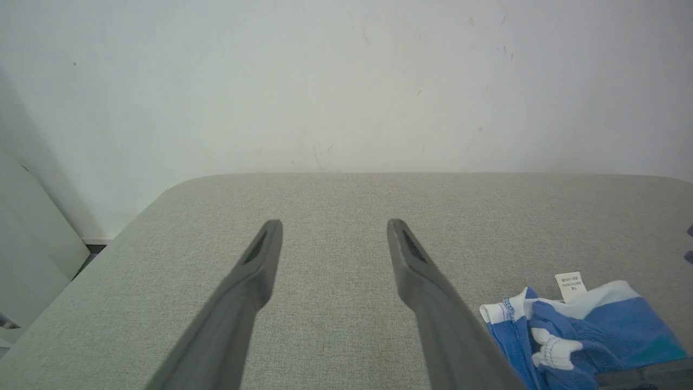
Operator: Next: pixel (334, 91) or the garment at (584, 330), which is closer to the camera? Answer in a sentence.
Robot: Looking at pixel (334, 91) and the garment at (584, 330), the camera sits closer to the garment at (584, 330).
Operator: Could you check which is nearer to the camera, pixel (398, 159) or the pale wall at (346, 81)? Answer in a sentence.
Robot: The nearer to the camera, of pixel (398, 159) and the pale wall at (346, 81), is the pale wall at (346, 81).
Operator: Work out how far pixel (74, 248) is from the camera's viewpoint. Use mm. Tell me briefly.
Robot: The camera sees pixel (74, 248) at a depth of 816 mm.
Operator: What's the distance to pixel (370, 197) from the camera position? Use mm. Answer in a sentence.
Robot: Seen from the camera, pixel (370, 197) lies at a depth of 420 mm.
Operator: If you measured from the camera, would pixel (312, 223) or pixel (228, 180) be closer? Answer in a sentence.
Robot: In the comparison between pixel (312, 223) and pixel (228, 180), the closer to the camera is pixel (312, 223).
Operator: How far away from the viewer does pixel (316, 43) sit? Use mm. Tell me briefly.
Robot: The distance from the camera to pixel (316, 43) is 531 mm.
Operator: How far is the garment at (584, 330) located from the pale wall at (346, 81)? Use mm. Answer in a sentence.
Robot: Measured point to point, the garment at (584, 330) and the pale wall at (346, 81) are 537 mm apart.
